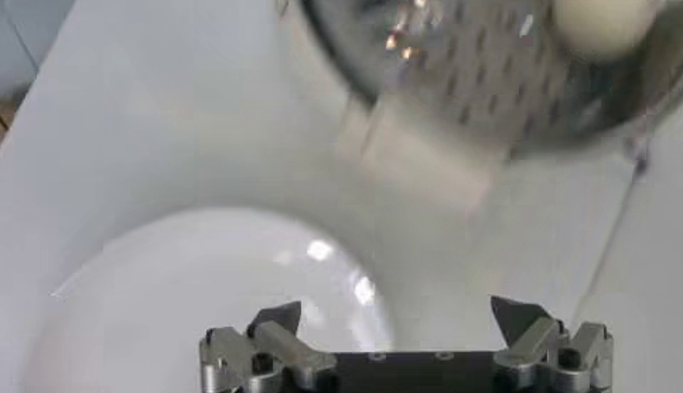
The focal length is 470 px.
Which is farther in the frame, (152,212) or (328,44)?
(152,212)

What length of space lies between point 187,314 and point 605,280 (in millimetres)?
455

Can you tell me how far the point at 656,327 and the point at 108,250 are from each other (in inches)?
20.36

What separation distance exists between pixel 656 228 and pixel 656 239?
1.4 centimetres

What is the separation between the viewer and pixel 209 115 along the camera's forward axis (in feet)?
1.39

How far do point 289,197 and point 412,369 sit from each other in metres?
0.30

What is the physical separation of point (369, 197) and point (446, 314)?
5.91 inches

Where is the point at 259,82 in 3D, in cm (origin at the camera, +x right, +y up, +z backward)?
(-7.4, 10.3, -43.2)

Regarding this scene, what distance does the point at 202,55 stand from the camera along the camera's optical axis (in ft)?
1.38

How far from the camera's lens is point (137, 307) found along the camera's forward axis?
0.40 metres

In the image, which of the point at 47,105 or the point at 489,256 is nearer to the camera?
the point at 47,105

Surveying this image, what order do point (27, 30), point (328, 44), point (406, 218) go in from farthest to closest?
point (27, 30), point (406, 218), point (328, 44)

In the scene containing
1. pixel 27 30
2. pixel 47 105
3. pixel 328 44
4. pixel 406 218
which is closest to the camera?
pixel 328 44

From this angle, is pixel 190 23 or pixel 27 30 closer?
pixel 190 23

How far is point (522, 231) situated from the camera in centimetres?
49.8

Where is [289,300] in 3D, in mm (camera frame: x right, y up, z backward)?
(-48, -96, -436)

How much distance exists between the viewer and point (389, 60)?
0.30 metres

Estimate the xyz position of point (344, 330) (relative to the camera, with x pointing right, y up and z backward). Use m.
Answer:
(0.003, -0.127, -0.444)

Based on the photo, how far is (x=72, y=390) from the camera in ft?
1.30

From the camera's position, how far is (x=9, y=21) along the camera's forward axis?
0.84m

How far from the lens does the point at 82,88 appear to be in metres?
0.40

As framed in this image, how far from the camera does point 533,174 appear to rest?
0.50 meters

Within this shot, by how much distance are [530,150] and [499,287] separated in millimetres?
246
